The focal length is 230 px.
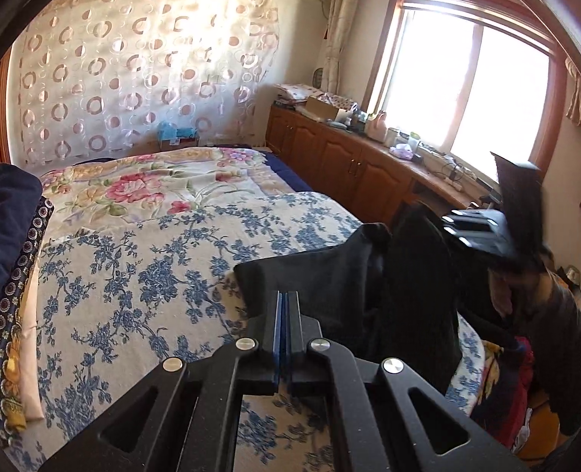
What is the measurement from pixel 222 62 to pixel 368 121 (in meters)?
1.22

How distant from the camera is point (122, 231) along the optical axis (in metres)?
0.26

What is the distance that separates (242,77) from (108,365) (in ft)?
6.67

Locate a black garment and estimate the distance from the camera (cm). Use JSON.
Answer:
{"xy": [328, 283], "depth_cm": 25.8}

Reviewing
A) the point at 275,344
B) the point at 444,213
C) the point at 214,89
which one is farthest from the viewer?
the point at 214,89

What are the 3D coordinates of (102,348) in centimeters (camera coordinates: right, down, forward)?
(-17.2, 10.2, 14.4)

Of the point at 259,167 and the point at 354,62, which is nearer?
the point at 259,167

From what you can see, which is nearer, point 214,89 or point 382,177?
point 382,177

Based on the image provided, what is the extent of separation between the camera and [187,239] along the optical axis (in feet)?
0.94

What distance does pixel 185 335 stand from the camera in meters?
0.19

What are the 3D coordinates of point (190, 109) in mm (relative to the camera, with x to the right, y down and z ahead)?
(-784, -1003, 1542)

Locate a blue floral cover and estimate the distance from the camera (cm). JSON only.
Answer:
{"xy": [138, 271], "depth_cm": 22.5}

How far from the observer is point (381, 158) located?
4.096 ft

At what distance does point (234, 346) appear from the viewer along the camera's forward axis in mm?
75

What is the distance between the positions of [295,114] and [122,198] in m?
1.46

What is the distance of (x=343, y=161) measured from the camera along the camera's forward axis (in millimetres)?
1457

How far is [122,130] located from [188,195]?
3.892 feet

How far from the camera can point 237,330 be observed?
0.21 meters

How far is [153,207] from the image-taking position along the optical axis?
28.85 inches

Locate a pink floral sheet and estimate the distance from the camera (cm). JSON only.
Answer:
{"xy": [157, 184], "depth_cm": 85.4}
